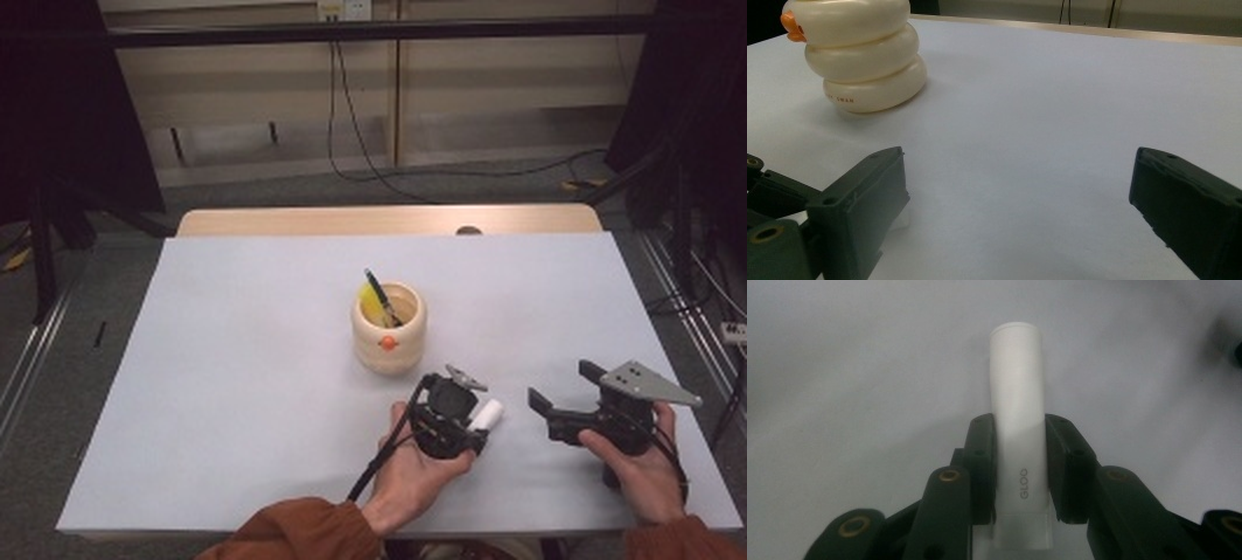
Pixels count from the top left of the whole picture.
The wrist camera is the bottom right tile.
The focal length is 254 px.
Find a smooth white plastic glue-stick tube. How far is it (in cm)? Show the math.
Pixel: (1016, 410)
Edges: (996, 436), (1044, 435)
Span in the image = √((1044 − 996)² + (436 − 435)²) = 48 px
Real span ≈ 1.6 cm
Distance = focal length × real span / span in the image = 254 × 1.6 / 48 = 8.5 cm
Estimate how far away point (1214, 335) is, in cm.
17.3
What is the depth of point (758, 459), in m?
0.094
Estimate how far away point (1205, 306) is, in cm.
18.1
